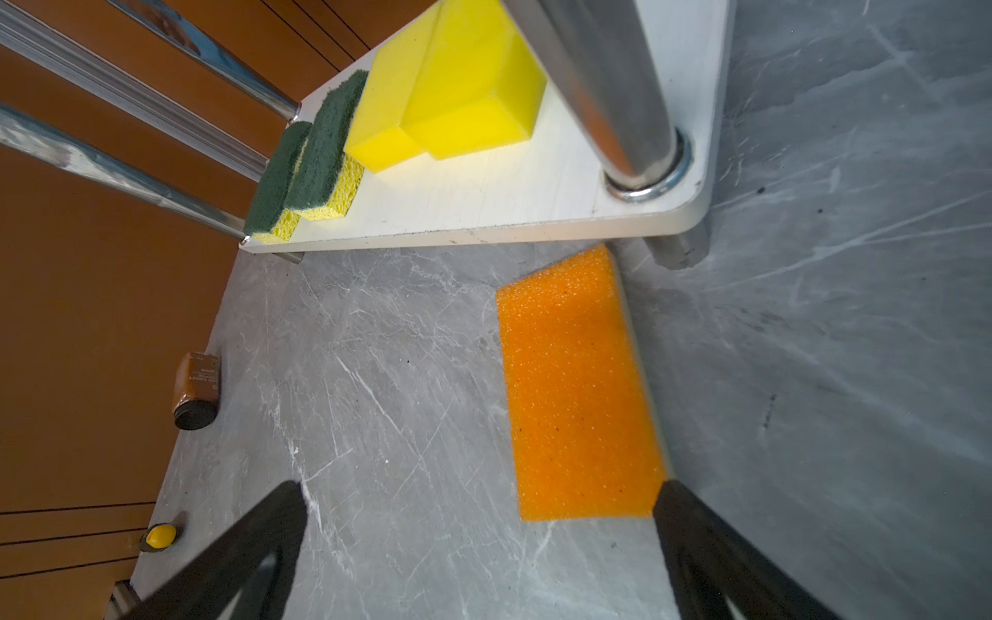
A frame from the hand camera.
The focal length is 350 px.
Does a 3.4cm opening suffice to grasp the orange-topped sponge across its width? no
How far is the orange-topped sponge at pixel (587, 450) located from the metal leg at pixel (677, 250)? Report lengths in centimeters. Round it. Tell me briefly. ~9cm
